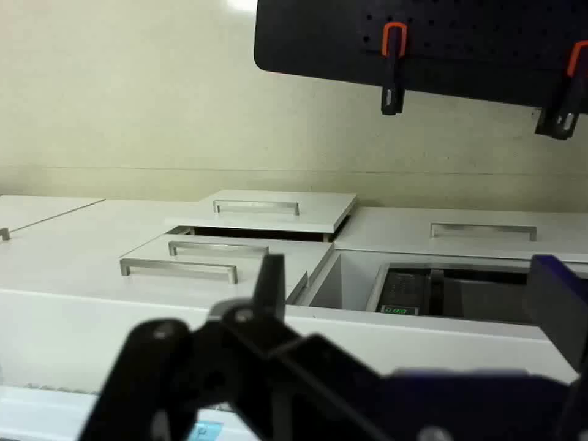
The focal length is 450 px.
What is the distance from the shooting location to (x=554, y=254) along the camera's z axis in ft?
3.21

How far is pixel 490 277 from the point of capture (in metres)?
0.94

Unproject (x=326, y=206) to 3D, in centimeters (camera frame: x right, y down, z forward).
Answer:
(9.4, -4.1, 128.9)

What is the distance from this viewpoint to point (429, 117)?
142.4cm

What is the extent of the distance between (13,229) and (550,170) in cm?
162.9

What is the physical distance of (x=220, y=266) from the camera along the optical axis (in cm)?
84.9

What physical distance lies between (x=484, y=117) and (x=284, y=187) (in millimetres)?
704

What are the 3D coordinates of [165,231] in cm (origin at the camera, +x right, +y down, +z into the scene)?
(-33.7, 3.0, 121.0)

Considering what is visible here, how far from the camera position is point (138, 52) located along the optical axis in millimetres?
1603

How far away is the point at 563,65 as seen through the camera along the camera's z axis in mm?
545

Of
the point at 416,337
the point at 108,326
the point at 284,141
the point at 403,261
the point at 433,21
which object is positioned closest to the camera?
the point at 433,21

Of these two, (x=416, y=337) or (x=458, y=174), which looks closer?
(x=416, y=337)

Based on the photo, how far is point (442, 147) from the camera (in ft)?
4.71

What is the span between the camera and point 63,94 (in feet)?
5.64

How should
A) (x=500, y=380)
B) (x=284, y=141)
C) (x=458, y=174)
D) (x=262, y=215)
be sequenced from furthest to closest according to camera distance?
(x=284, y=141)
(x=458, y=174)
(x=262, y=215)
(x=500, y=380)

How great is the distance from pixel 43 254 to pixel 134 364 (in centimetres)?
111.8

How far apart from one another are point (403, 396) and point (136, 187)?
1.78 m

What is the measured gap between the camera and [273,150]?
1.59 m

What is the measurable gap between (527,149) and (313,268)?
2.862 ft

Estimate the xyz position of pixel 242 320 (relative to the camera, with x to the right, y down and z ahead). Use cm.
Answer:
(-1.3, 2.5, 11.4)

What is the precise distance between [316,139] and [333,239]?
1.728 feet

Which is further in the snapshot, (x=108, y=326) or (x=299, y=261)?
(x=299, y=261)

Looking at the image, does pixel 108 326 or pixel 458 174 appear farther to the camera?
pixel 458 174
